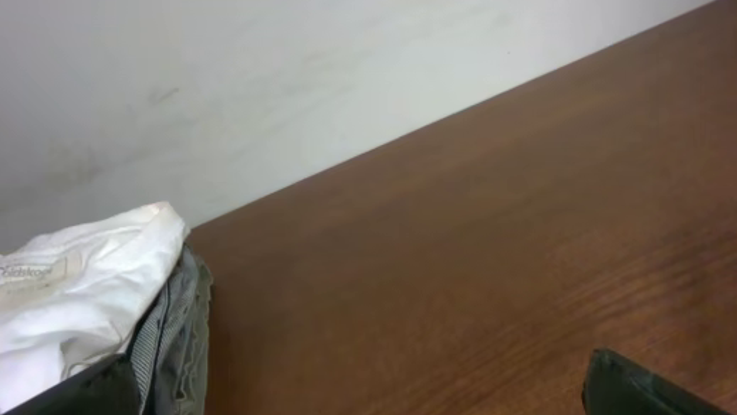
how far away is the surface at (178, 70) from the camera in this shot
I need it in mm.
It's 536 mm away.
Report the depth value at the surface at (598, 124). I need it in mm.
The camera is 508 mm from the surface at (598, 124).
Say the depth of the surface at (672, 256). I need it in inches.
Close to 12.7 in.
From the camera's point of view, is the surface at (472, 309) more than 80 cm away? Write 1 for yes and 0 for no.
0
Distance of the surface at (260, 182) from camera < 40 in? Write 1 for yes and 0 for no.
1
